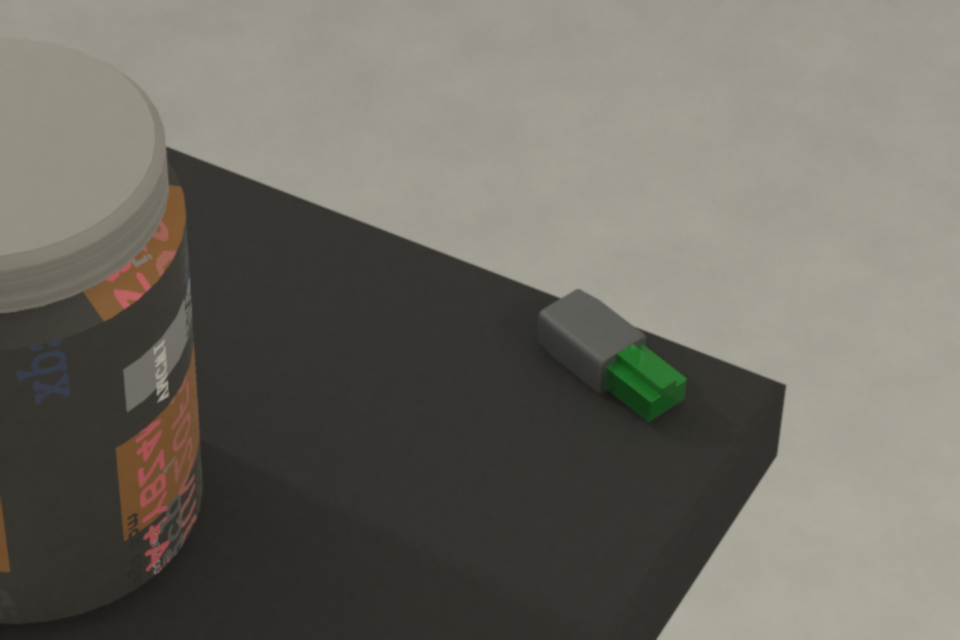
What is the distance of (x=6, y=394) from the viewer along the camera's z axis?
584 millimetres

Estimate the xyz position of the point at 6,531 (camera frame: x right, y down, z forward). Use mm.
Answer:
(-97, 43, 611)

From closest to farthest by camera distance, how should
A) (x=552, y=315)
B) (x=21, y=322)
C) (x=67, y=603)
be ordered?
1. (x=21, y=322)
2. (x=67, y=603)
3. (x=552, y=315)

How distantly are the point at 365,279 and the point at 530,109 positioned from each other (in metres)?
1.308

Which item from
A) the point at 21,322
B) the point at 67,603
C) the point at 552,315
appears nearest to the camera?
the point at 21,322

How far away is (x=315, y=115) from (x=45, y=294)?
1442mm

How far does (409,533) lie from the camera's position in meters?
0.660

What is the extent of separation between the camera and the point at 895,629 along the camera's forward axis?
5.560ft

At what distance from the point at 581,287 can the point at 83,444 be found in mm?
1301

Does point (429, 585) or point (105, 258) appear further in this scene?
point (429, 585)

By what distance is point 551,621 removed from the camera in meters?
0.642

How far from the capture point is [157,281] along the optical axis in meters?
0.591

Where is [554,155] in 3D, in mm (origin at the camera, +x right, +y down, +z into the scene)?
(49, -109, 1984)

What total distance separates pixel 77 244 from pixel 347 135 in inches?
56.25

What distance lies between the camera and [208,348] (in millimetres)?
700

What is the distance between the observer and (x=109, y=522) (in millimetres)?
619

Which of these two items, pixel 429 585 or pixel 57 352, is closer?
pixel 57 352

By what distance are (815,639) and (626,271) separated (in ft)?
1.040

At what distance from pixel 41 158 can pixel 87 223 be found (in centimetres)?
2.2

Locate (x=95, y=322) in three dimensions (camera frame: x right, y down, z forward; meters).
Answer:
(-0.075, 0.000, 0.581)

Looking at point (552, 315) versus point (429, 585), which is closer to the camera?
point (429, 585)

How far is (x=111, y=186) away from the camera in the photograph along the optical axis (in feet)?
1.904

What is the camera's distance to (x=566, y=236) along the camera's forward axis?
6.323 feet
